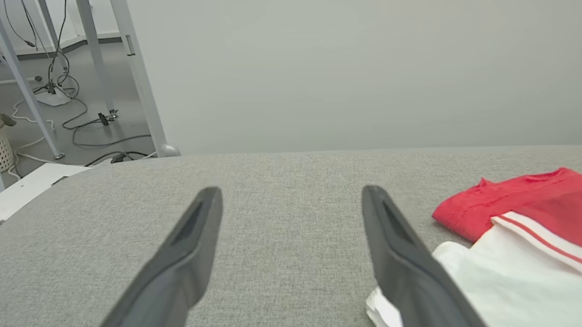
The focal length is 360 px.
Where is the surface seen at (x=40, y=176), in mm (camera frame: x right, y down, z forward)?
(-573, 28, 774)

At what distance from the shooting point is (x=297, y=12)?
0.536 meters

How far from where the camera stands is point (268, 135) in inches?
25.86

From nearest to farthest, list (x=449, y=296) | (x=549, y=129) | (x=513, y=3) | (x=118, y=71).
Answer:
(x=449, y=296)
(x=513, y=3)
(x=549, y=129)
(x=118, y=71)

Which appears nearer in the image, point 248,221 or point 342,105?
point 248,221

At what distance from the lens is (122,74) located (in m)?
2.072

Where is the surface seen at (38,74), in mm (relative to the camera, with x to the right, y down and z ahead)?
(-1575, -560, 2121)

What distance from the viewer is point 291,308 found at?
21.5 centimetres

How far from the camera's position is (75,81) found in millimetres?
1987

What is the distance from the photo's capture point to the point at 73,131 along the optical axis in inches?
55.57

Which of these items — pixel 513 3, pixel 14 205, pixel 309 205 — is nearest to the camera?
pixel 309 205

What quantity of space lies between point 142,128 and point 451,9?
1.241 m

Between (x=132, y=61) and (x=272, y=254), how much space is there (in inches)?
19.98

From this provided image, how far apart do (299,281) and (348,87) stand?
16.55 inches

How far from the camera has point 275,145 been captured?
0.665 meters

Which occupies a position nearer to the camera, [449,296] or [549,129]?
[449,296]

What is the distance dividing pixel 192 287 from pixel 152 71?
615mm

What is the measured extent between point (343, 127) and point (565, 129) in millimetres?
357

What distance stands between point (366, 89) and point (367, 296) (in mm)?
429

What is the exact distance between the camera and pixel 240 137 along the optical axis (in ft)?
2.186

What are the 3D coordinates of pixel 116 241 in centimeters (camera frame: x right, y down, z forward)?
(-14.4, 6.5, 28.3)

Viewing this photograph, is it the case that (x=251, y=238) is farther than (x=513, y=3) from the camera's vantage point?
No

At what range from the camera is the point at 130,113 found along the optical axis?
1.570m
